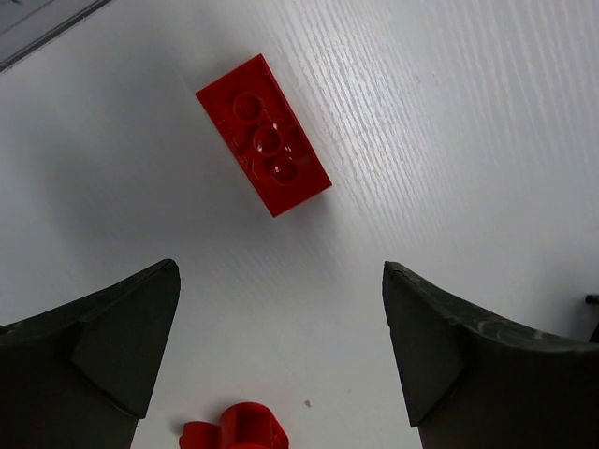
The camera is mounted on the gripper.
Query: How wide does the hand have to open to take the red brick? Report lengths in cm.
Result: 3 cm.
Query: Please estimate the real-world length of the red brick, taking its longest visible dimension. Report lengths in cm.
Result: 6 cm.
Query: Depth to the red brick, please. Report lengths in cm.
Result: 16 cm.
